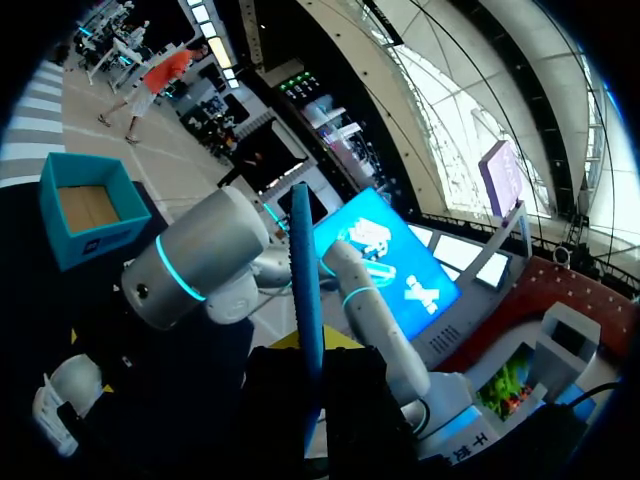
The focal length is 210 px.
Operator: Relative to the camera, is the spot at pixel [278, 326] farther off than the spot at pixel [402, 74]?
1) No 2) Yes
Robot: 1
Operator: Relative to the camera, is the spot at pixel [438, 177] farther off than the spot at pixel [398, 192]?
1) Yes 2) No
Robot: 2
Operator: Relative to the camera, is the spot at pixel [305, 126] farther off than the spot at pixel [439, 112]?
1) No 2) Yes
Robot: 2
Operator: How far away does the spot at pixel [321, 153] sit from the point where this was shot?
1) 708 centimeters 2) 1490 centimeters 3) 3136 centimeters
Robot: 1
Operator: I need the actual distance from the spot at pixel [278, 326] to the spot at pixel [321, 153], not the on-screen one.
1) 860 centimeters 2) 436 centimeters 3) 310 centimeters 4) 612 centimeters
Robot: 4
